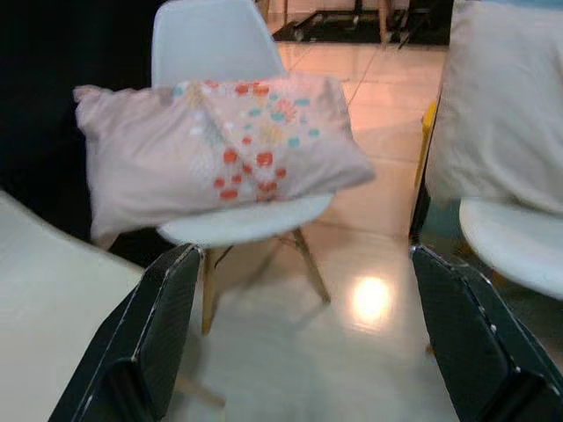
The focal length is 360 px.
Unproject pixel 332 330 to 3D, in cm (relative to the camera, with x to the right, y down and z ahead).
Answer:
(12.4, 31.6, 94.4)

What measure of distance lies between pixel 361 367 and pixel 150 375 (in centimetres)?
88.7

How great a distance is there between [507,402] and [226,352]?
3.027 ft

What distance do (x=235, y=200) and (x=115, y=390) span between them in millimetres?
631

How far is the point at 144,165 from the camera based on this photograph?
26.26 inches

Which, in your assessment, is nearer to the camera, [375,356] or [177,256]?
[177,256]

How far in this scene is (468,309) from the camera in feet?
0.259

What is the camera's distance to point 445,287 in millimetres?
90

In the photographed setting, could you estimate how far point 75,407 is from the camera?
0.061 metres

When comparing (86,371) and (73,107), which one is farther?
(73,107)

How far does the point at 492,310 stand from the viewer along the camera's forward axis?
7.6 cm

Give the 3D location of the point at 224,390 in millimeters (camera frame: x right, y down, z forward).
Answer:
(-140, 424, 839)

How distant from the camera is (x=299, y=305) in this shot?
101.4 cm

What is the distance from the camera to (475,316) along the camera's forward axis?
0.250ft

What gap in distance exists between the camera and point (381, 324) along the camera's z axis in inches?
37.29

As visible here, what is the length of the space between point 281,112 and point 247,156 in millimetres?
130

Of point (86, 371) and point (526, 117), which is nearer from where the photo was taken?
point (86, 371)
